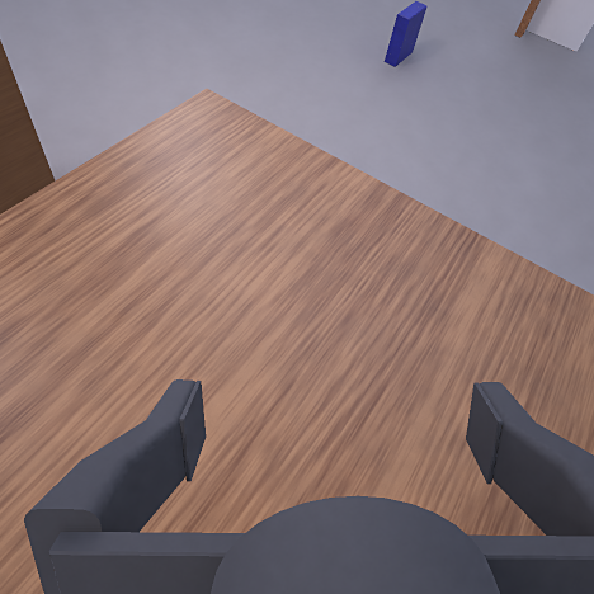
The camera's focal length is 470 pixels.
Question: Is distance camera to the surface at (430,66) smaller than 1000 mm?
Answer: No.

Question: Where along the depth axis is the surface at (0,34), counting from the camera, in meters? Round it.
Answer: The surface at (0,34) is at a depth of 2.11 m.

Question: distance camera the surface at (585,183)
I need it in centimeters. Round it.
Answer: Looking through the camera, the surface at (585,183) is about 203 cm away.

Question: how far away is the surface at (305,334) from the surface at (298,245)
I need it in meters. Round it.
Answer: Between the surface at (298,245) and the surface at (305,334), the distance is 0.14 m.

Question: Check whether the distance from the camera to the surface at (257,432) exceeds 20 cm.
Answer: Yes.

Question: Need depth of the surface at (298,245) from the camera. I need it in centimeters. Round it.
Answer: Relative to the camera, the surface at (298,245) sits at a depth of 66 cm.

